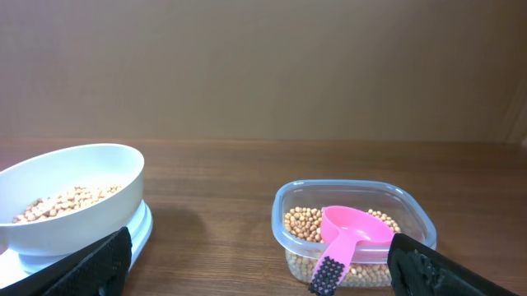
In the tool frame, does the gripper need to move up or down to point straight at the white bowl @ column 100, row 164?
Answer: The gripper should go down.
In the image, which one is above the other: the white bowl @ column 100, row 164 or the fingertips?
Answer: In the image, the white bowl @ column 100, row 164 is above the fingertips.
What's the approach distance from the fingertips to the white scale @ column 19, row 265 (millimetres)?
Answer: Approx. 134 mm.
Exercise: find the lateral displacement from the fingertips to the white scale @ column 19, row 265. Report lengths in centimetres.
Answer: From here, 26.2 cm left.
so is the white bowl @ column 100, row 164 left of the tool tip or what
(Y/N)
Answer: Y.
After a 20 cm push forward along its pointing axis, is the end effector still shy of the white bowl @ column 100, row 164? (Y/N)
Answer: Y.
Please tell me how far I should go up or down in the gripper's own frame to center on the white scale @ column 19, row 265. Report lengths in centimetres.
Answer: You'd move 16.4 cm down.
